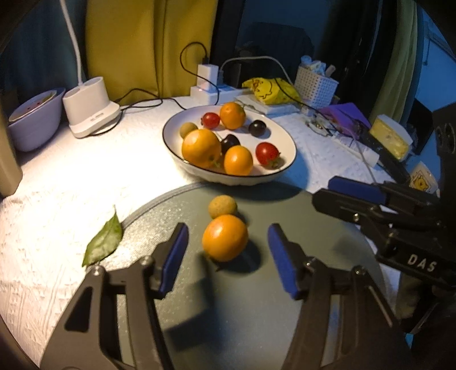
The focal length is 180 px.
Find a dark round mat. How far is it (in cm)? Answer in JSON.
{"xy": [256, 313], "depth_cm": 10.6}
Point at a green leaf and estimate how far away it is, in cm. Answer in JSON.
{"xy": [104, 242], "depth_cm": 12.0}
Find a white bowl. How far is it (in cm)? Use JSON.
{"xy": [288, 148], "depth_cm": 22.6}
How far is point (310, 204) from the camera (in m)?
0.192
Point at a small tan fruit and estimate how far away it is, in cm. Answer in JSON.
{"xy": [222, 206], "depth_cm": 14.5}
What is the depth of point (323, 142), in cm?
31.3
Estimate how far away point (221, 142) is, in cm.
20.5
